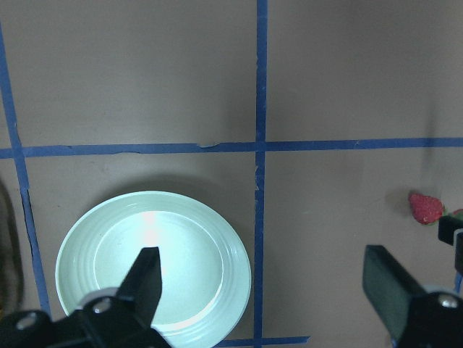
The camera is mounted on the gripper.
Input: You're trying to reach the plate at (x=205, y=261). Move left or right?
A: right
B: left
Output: B: left
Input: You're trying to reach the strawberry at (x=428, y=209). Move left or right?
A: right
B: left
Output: A: right
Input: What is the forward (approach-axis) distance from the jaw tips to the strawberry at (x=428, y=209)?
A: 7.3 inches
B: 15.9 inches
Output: A: 7.3 inches
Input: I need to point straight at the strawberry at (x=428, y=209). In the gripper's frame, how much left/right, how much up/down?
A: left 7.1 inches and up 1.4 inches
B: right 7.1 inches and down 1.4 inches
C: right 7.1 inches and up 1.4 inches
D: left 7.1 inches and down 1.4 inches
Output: B: right 7.1 inches and down 1.4 inches
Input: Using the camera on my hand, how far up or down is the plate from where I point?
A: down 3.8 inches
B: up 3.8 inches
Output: A: down 3.8 inches
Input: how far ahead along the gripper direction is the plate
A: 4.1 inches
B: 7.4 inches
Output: B: 7.4 inches
